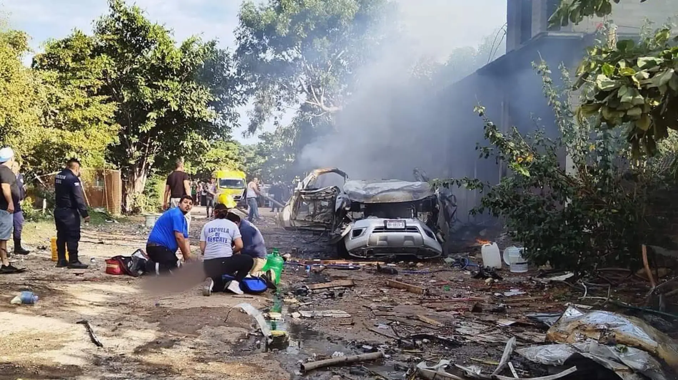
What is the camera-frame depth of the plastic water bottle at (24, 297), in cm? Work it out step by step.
Edges: (11, 300), (38, 299)
Physical size parallel to the image plane: about 27.8 cm
Size in pixels = sqrt((38 - 11)^2 + (300 - 299)^2) = 27 px
Focal length: about 590 px
Depth = focal length * physical size / size in pixels = 590 * 27.8 / 27 = 607.5 cm
